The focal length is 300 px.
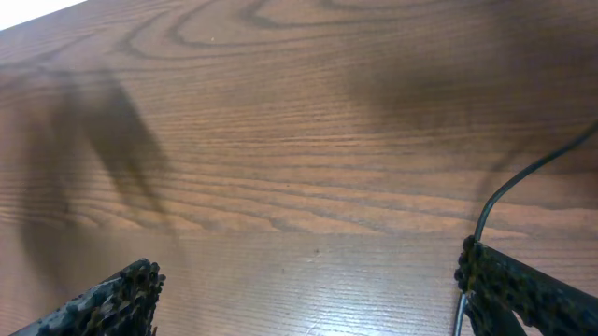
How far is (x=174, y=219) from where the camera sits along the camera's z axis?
1.107 ft

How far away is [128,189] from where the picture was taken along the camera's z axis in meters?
0.371

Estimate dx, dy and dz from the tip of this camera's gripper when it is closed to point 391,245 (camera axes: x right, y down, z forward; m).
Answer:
(0.080, 0.032, 0.159)

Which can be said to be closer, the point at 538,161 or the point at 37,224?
the point at 538,161

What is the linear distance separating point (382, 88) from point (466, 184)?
0.111m

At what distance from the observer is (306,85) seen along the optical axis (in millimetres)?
310

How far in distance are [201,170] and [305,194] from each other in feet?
0.412

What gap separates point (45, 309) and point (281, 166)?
366 millimetres

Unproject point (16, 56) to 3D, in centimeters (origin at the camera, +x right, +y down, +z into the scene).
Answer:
(-48.4, -19.1, 52.1)

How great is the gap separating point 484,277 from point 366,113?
22.0 centimetres

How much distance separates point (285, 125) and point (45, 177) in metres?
0.375

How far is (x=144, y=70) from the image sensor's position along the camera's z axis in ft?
1.309

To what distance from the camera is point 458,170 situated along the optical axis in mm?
246

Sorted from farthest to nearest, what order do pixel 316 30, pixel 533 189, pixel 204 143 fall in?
1. pixel 204 143
2. pixel 316 30
3. pixel 533 189

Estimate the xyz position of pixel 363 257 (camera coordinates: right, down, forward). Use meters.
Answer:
(0.058, 0.078, 0.260)

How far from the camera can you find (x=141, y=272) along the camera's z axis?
3.38 inches

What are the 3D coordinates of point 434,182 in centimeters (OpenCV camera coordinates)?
(11.4, 1.3, 25.1)

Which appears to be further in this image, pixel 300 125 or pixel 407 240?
pixel 300 125

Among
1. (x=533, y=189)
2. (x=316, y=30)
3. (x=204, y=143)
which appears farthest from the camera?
(x=204, y=143)

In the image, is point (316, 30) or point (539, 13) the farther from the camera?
point (316, 30)

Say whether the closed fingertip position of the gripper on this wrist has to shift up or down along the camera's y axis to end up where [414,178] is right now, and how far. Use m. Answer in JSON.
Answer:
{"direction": "up", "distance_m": 0.024}

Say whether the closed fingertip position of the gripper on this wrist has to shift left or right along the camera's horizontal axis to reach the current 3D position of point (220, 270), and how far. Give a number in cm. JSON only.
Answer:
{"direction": "left", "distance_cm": 7.7}

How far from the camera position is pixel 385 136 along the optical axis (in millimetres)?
272

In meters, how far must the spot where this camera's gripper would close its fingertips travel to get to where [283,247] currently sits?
0.197

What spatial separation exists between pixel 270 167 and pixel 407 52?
0.556ft

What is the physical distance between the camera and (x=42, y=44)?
498mm

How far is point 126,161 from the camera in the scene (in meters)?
0.380
